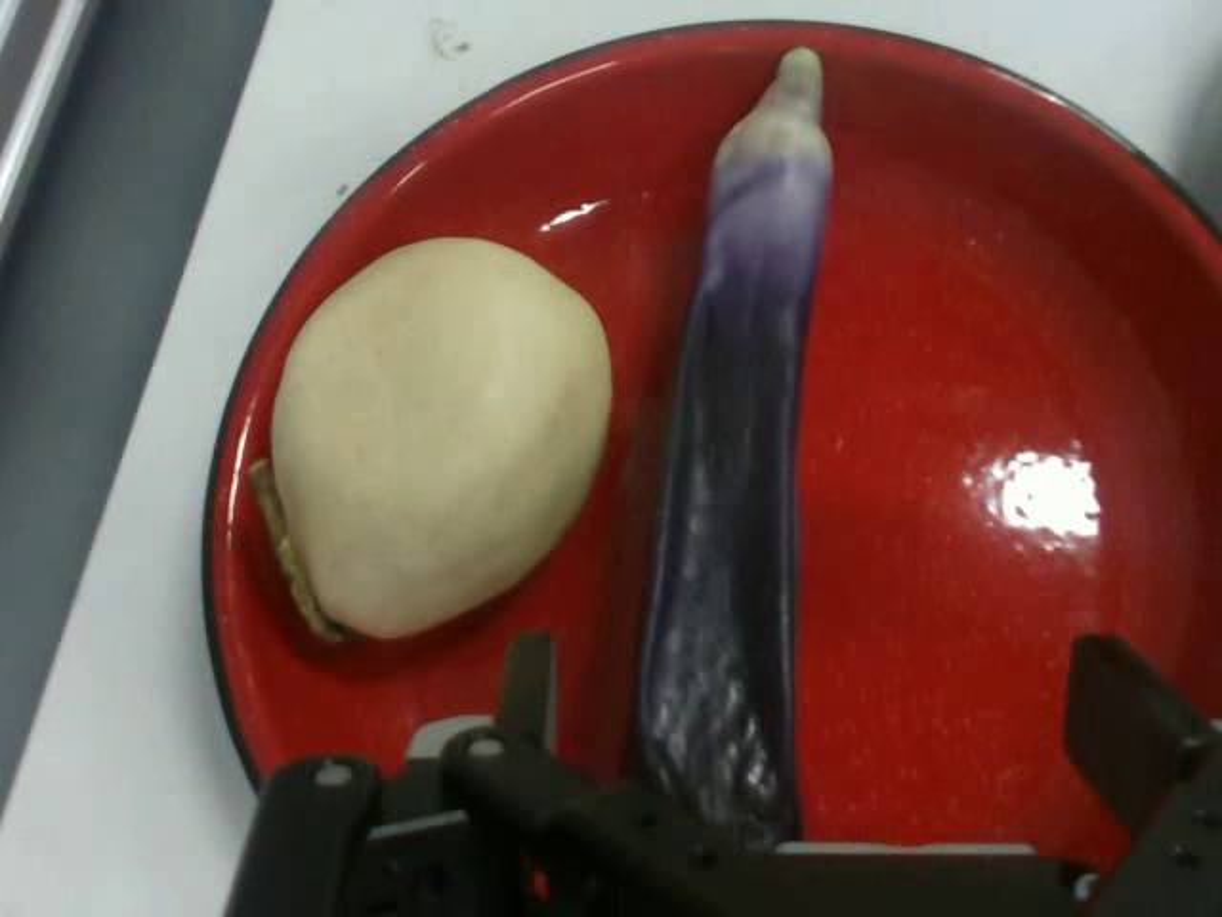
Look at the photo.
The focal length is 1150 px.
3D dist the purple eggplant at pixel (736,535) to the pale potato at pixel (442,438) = 6.6 cm
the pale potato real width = 7.3 cm
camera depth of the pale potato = 24.0 cm
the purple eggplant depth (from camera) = 25.0 cm
